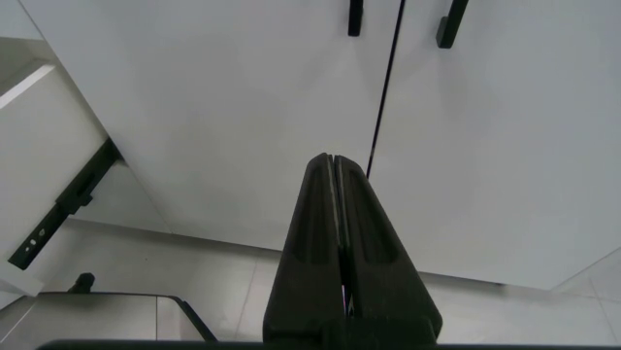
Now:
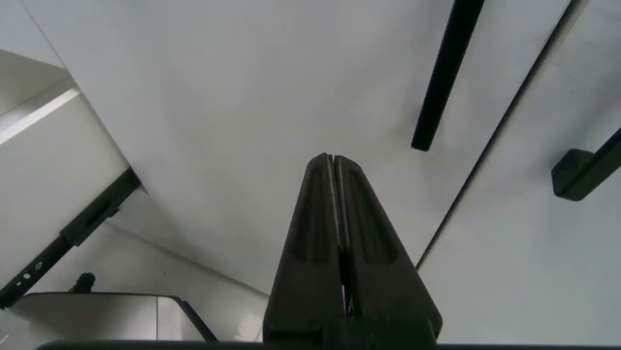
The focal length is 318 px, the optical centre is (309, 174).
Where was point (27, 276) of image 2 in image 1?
[33, 242]
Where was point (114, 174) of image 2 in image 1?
[93, 148]
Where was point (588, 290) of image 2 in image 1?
[481, 133]
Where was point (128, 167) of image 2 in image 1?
[107, 139]
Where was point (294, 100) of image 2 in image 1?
[262, 21]
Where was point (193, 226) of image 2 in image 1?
[176, 187]
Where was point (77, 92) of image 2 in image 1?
[56, 65]
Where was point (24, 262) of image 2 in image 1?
[29, 230]
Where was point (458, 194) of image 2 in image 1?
[386, 77]
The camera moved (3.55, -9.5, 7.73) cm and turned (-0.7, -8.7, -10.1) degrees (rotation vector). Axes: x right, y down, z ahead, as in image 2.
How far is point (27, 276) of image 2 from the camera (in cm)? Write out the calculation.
In image 1: (33, 242)
Lens distortion: small
Corrected for the turn = (33, 242) rotated by (0.7, 8.7, 10.1) degrees = (102, 191)
Parallax in y = 191 - 276 = -85 px
Pixels from centre = 191 - 174 = 17 px
Depth = (focal length · move down - pixels from centre · move ahead) / parallax = (318 · (-9.5) - 17 · 7.73) / (-85) = (-3021 - 131.41) / (-85) = -3152.41 / (-85) = 37.1 cm
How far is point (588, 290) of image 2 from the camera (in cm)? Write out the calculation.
In image 1: (481, 133)
Lens distortion: small
Corrected for the turn = (481, 133) rotated by (0.7, 8.7, 10.1) degrees = (555, 163)
Parallax in y = 163 - 290 = -127 px
Pixels from centre = 163 - 174 = -11 px
Depth = (focal length · move down - pixels from centre · move ahead) / parallax = (318 · (-9.5) - (-11) · 7.73) / (-127) = (-3021 - (-85.03)) / (-127) = -2935.97 / (-127) = 23.1 cm
